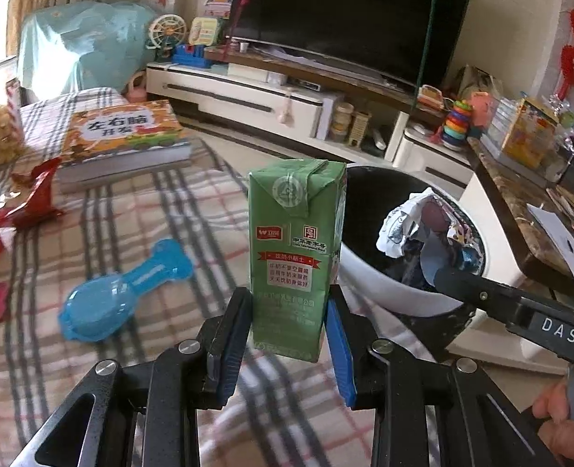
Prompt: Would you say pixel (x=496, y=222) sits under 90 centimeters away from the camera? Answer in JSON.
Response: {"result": true}

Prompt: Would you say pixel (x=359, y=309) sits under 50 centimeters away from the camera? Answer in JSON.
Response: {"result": true}

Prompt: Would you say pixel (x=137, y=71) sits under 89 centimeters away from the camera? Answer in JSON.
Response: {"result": false}

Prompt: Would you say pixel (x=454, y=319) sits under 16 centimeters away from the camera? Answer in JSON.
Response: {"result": false}

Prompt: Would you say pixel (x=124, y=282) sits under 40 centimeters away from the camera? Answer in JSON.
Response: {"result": true}

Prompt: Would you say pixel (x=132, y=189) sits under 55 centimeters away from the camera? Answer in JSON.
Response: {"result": true}

